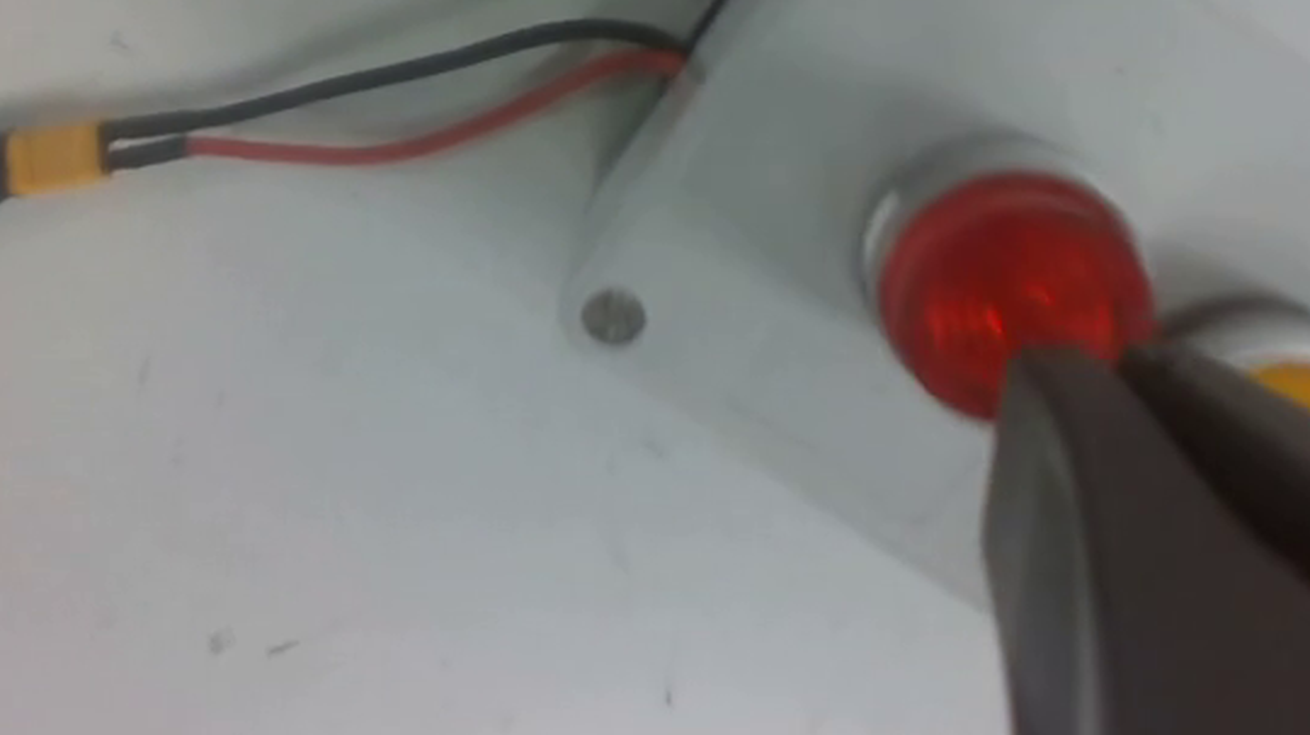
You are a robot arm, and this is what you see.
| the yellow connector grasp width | 1.1 cm |
